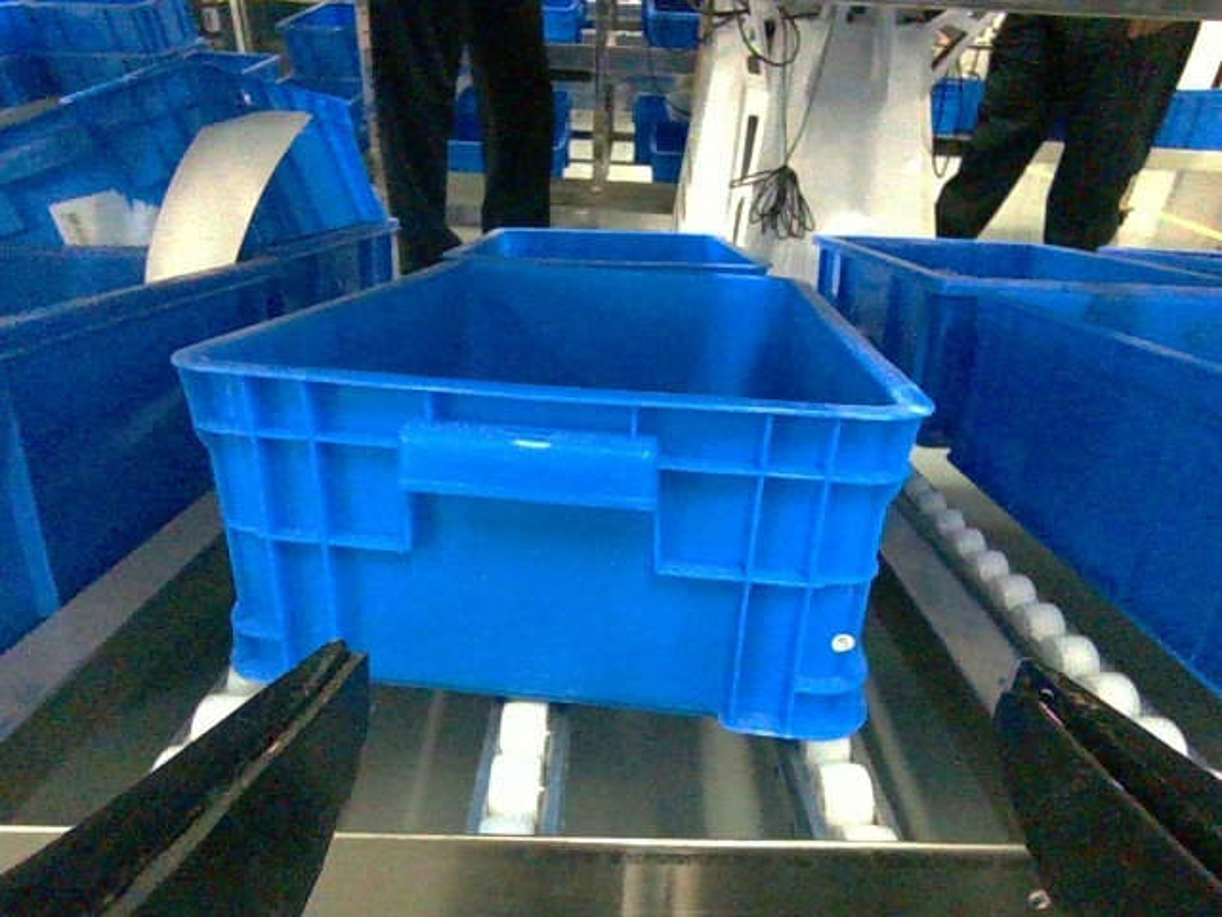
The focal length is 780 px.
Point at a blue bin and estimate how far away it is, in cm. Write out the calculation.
Position in the image: (554, 507)
Edges: (193, 425), (889, 507)
Span in the image = sqrt((889 - 193)^2 + (507 - 425)^2) = 701 px
True span: about 29.3 cm
Distance from the camera = focal length * true span / span in the image = 780 * 29.3 / 701 = 32.6 cm
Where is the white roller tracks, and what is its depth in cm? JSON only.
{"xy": [518, 776], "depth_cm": 33.1}
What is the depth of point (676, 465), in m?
0.303
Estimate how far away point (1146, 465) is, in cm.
46.1
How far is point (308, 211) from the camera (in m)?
0.810
